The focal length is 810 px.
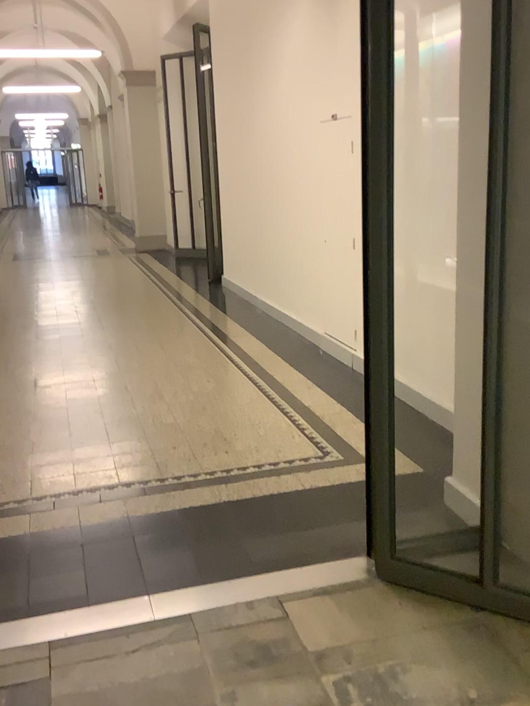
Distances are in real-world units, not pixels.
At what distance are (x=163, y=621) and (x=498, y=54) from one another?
2.05 metres

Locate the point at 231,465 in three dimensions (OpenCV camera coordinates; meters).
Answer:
(-0.17, 0.56, 4.06)

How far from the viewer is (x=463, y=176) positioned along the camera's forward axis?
2.36 meters

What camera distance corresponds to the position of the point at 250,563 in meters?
3.02

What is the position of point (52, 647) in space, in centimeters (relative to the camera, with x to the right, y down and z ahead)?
(-66, 92, 257)

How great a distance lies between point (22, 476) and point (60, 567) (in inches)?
40.8

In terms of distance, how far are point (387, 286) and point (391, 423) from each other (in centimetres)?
52

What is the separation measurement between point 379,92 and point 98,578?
1956 mm

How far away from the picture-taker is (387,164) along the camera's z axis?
2.61m

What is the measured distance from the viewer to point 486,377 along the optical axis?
2502mm

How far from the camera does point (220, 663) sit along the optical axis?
2.46 m

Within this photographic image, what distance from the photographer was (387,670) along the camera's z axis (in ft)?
7.79

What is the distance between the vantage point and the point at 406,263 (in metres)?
4.56

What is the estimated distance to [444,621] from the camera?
262 cm

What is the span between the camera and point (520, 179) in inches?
100

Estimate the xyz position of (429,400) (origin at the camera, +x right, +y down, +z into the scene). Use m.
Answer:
(0.93, 0.27, 4.55)

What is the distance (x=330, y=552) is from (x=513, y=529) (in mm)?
691
